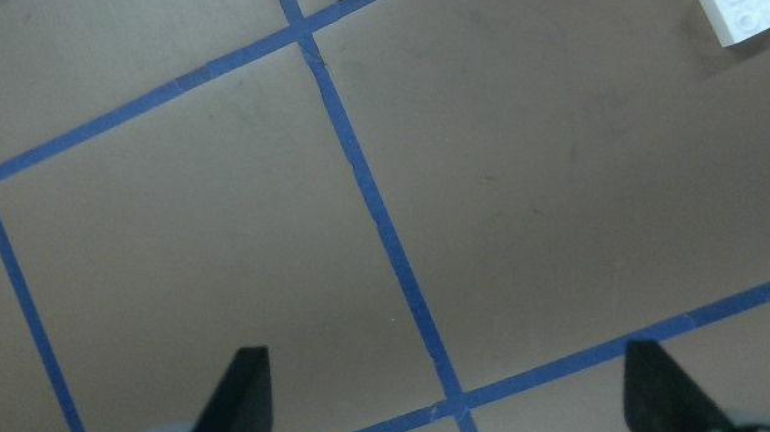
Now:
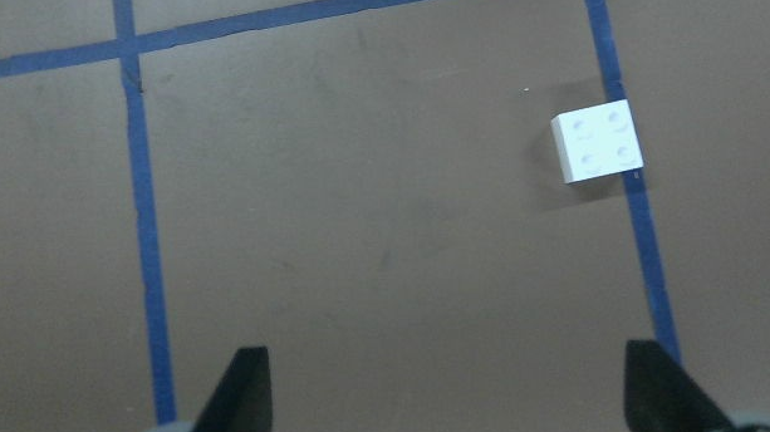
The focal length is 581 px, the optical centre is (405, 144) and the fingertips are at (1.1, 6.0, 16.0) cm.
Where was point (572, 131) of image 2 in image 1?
out of view
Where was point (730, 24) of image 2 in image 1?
out of view
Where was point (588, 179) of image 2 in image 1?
[748, 38]
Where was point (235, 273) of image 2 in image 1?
[447, 195]
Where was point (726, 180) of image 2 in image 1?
out of view
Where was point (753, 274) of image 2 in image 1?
out of view
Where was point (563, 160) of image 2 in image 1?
[718, 27]
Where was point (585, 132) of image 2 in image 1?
out of view
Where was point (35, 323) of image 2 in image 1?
[296, 270]
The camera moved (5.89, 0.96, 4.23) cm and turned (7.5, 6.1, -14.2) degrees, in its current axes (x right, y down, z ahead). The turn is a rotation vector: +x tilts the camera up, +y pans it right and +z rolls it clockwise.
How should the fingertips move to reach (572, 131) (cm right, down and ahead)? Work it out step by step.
In image 1: out of view, so can't triangulate
Estimated depth ~ 26.7 cm
Right of the camera = (x - centre x) * depth / focal length = (572 - 405) * 26.7 / 581 = 7.7 cm
Down from the camera = (y - centre y) * depth / focal length = (131 - 144) * 26.7 / 581 = -0.6 cm
From the fingertips = (right, down, depth) - fingertips = (7.7, -0.6, 26.7) - (1.1, 6.0, 16.0) = (6.6, -6.6, 10.7) cm
Would closing now pinch that exact spot? no
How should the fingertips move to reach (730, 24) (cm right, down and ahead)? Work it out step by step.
In image 1: out of view, so can't triangulate
Estimated depth ~ 29.1 cm
Right of the camera = (x - centre x) * depth / focal length = (730 - 405) * 29.1 / 581 = 16.3 cm
Down from the camera = (y - centre y) * depth / focal length = (24 - 144) * 29.1 / 581 = -6.0 cm
From the fingertips = (right, down, depth) - fingertips = (16.3, -6.0, 29.1) - (1.1, 6.0, 16.0) = (15.2, -12.0, 13.1) cm
Would closing now pinch that exact spot? no
